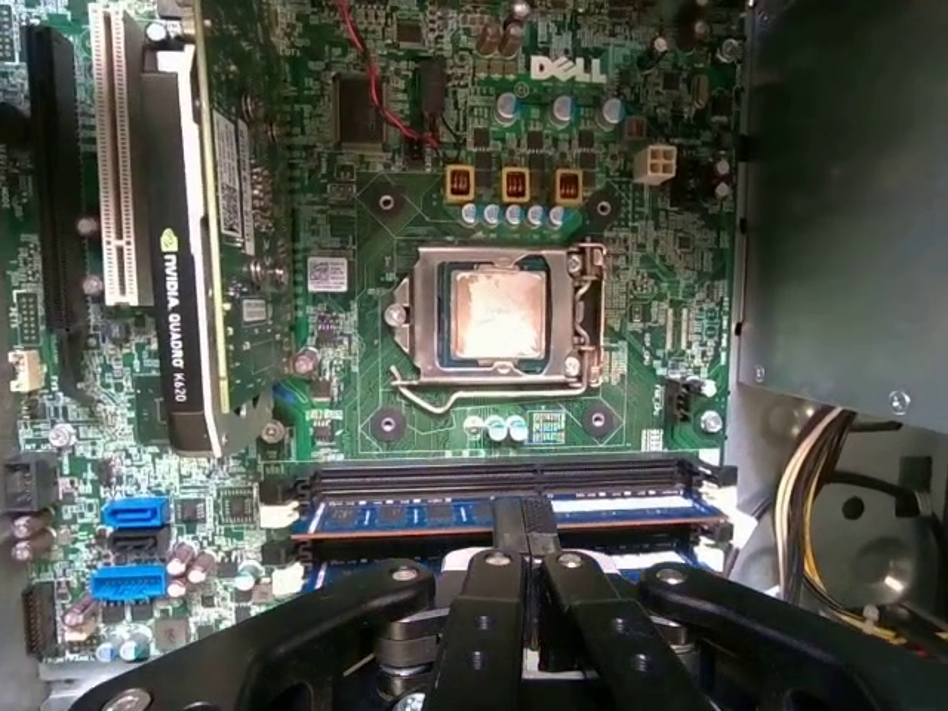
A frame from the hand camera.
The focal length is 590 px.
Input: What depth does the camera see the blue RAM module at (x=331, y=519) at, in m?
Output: 0.18 metres
